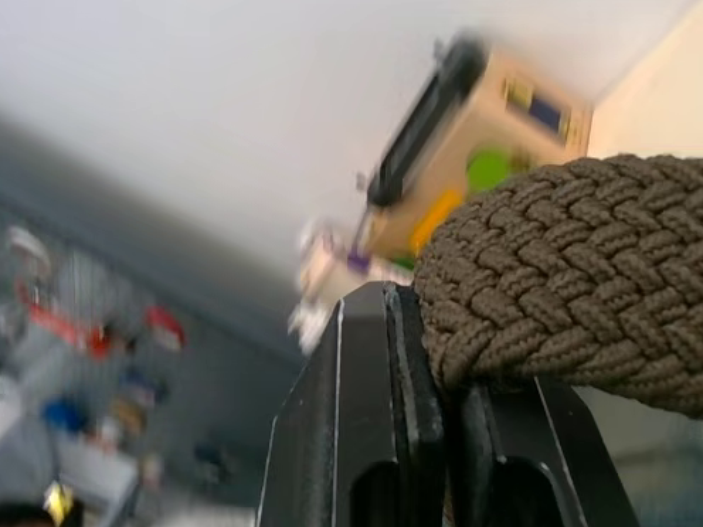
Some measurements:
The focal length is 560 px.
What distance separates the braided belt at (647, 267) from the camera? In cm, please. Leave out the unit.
6.3
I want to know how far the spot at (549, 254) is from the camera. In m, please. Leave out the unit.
0.066
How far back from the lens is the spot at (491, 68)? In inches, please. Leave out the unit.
23.3
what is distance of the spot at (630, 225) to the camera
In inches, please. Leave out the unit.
2.6
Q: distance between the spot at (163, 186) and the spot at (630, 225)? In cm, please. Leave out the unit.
97.0
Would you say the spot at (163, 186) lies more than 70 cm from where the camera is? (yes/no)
yes
